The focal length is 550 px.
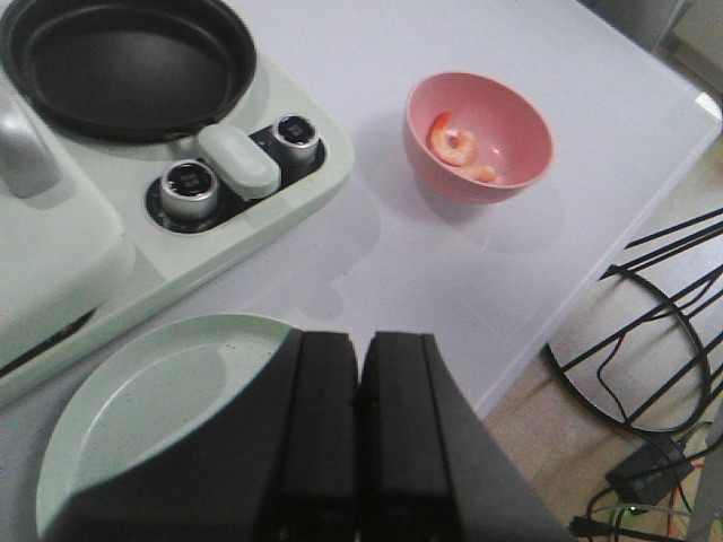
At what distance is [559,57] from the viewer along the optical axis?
2.213 ft

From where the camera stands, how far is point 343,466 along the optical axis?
0.244 feet

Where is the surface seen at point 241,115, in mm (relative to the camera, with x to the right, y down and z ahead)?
(-88, -95, 404)

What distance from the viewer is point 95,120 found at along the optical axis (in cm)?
34.8

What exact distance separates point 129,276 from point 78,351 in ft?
0.156

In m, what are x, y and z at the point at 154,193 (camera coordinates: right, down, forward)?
(-0.129, -0.032, 0.345)

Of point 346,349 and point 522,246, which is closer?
point 346,349

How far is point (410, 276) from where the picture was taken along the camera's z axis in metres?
0.440

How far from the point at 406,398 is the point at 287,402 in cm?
1.9

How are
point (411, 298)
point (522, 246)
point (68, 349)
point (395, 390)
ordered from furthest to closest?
point (522, 246) > point (411, 298) > point (68, 349) > point (395, 390)

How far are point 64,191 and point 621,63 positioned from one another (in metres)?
0.669

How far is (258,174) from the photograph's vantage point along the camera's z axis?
32.4 centimetres

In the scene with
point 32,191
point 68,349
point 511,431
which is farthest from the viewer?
point 511,431

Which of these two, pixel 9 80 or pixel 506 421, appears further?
pixel 506 421

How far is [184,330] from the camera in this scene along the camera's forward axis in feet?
1.145

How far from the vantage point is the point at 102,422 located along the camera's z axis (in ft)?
1.040

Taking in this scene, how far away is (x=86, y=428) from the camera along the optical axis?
0.311 m

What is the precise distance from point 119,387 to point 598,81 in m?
0.609

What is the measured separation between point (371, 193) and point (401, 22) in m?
0.261

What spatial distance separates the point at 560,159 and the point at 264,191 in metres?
0.361

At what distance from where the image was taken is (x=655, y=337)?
149.5 cm

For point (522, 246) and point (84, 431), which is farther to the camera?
point (522, 246)

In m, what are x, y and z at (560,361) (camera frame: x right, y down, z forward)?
(0.489, 0.286, 1.373)
